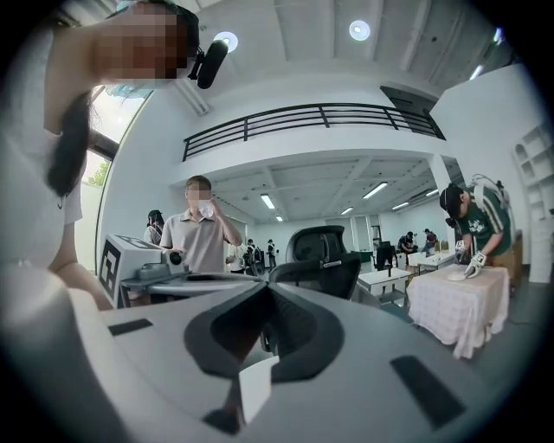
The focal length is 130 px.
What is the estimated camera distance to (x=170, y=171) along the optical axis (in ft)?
6.821

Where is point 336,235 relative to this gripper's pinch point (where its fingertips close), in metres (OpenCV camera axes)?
(0.280, 0.014, 0.438)

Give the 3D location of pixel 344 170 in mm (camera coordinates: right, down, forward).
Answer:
(1465, -1071, 2472)

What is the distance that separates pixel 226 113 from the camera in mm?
2283

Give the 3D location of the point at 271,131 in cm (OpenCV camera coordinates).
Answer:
(-5.8, -157.3, 203.0)

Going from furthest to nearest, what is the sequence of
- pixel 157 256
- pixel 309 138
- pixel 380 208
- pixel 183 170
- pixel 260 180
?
pixel 380 208 → pixel 260 180 → pixel 183 170 → pixel 309 138 → pixel 157 256

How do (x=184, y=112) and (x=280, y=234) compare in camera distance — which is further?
(x=280, y=234)

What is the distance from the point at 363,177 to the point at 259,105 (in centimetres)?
278.1

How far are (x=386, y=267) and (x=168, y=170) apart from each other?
5.115m

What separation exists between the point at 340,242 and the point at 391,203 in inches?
207.23

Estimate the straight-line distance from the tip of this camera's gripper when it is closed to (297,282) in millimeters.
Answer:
483

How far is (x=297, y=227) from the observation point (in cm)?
444.3

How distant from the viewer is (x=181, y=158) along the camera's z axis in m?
2.335

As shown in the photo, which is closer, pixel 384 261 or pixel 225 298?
pixel 225 298

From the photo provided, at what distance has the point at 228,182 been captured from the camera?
111.44 inches

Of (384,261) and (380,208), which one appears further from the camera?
(380,208)

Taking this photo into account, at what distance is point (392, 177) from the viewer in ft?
8.258

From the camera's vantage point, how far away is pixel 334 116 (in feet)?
6.121

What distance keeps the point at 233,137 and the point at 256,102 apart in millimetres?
968

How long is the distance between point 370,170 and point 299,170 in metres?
1.620

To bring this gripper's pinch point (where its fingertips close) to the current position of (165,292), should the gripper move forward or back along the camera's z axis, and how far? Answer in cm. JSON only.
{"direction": "back", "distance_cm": 2.9}

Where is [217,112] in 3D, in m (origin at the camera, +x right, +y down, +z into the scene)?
(-1.311, -2.504, 2.351)

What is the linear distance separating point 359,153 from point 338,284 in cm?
197.9

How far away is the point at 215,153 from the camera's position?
6.624 feet

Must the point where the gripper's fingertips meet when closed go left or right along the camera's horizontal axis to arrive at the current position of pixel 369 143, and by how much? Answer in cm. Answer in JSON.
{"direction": "right", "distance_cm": 143.1}

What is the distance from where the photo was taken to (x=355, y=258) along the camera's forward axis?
585 millimetres

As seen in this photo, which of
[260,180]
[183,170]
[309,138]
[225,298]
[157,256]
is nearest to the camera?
[225,298]
